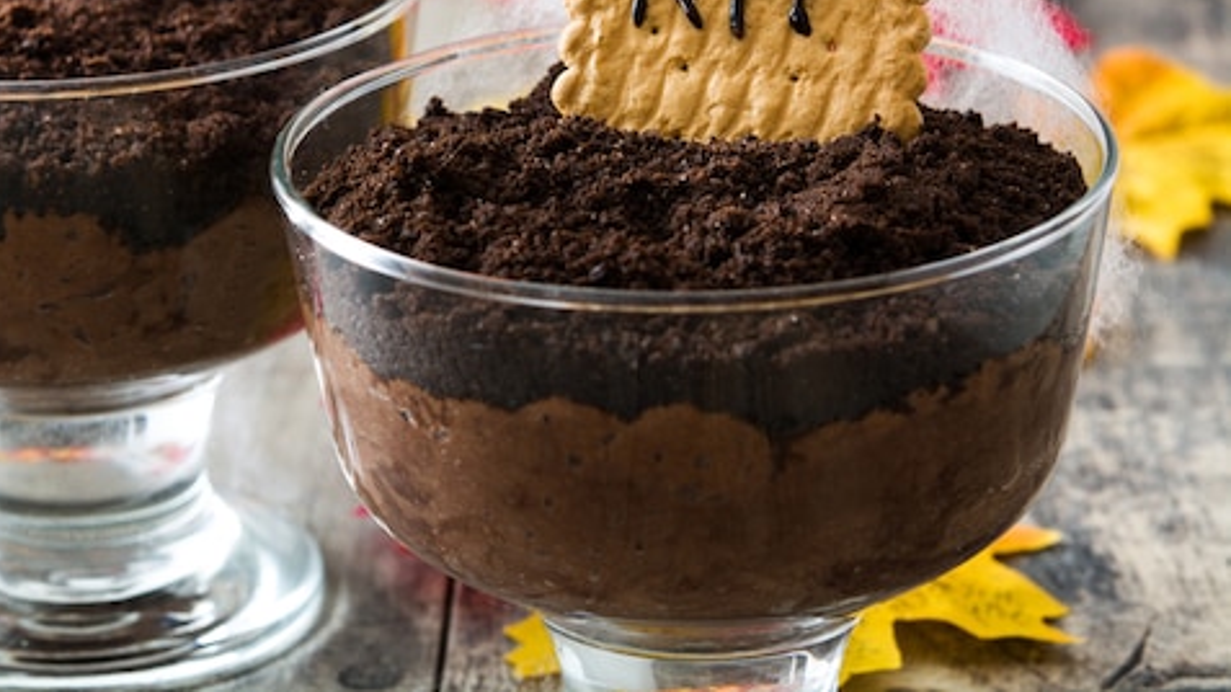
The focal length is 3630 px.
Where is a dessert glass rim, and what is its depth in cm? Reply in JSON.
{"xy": [674, 298], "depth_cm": 44.9}
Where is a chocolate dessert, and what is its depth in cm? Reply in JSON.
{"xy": [690, 386], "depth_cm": 45.1}
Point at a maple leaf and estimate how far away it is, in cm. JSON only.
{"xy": [870, 639], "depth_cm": 54.9}
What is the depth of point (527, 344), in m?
0.456
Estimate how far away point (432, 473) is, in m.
0.476
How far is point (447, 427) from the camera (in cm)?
46.9
